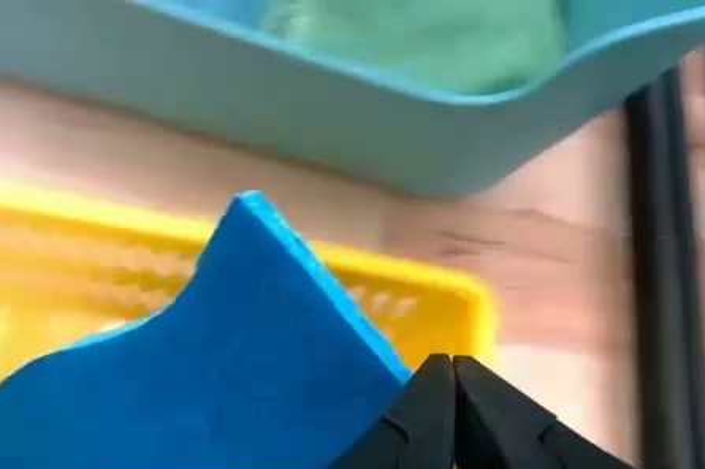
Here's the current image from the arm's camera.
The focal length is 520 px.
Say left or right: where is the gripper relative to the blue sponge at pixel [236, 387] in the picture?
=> right
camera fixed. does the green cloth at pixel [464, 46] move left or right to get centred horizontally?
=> left
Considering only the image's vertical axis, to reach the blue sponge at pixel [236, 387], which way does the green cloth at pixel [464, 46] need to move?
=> down
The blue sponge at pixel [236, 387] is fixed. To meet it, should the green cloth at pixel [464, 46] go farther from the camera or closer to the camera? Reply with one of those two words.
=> closer
